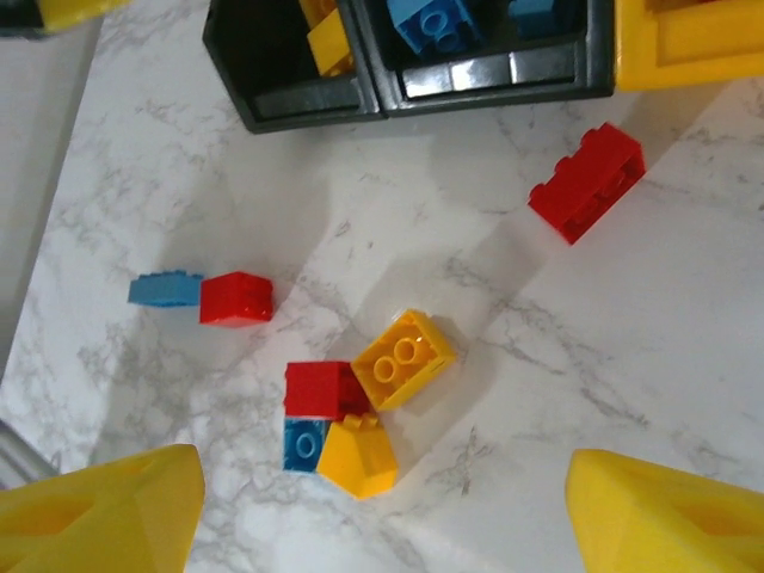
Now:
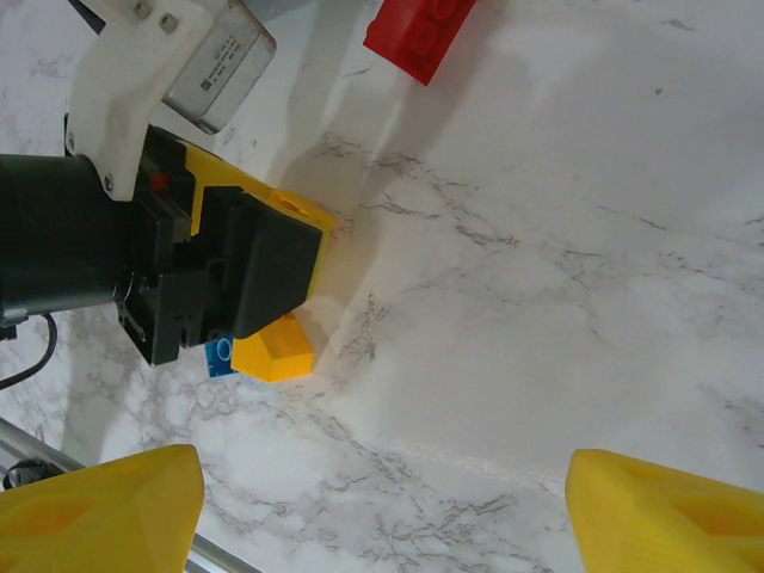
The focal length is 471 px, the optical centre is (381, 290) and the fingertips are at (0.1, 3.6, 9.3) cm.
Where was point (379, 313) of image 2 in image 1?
[480, 450]
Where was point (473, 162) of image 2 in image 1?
[609, 332]
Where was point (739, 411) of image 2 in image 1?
out of view
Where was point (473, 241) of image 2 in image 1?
[598, 409]
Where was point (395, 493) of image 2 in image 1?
out of view
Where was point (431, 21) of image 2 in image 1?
[597, 198]
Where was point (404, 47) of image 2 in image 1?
[571, 218]
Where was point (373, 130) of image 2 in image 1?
[503, 271]
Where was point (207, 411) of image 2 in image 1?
[261, 494]
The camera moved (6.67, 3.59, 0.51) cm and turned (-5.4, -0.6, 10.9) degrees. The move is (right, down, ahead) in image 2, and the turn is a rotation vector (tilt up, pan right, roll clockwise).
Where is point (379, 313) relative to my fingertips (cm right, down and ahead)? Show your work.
Match in image 1: (480, 450)
Lens distortion: small
With the camera's turn undone = (480, 450) rotated by (5.4, 0.6, -10.9) degrees = (506, 381)
Shift in x = 506 - 379 = 127 px
Pixels from centre = 506 - 381 = 125 px
Depth = (focal length · move right - pixels from centre · move ahead) / shift = (471 · 6.67 - 125 · 0.51) / 127 = (3141.57 - 63.75) / 127 = 3077.82 / 127 = 24.2 cm
Right of the camera = (x - centre x) · depth / focal length = (379 - 381) · 24.2 / 471 = -0.1 cm
Down from the camera = (y - centre y) · depth / focal length = (313 - 290) · 24.2 / 471 = 1.2 cm
From the fingertips = (right, down, depth) - fingertips = (-0.1, 1.2, 24.2) - (0.1, 3.6, 9.3) = (-0.2, -2.4, 14.9) cm
Between the fingers? no
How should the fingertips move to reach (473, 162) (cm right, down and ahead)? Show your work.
Match in image 1: (609, 332)
Lens distortion: small
With the camera's turn undone = (609, 332) rotated by (5.4, 0.6, -10.9) degrees = (615, 243)
Shift in x = 615 - 473 = 142 px
Pixels from centre = 615 - 381 = 234 px
Depth = (focal length · move right - pixels from centre · move ahead) / shift = (471 · 6.67 - 234 · 0.51) / 142 = (3141.57 - 119.34) / 142 = 3022.23 / 142 = 21.3 cm
Right of the camera = (x - centre x) · depth / focal length = (473 - 381) · 21.3 / 471 = 4.2 cm
Down from the camera = (y - centre y) · depth / focal length = (162 - 290) · 21.3 / 471 = -5.8 cm
From the fingertips = (right, down, depth) - fingertips = (4.2, -5.8, 21.3) - (0.1, 3.6, 9.3) = (4.1, -9.4, 12.0) cm
Between the fingers? no
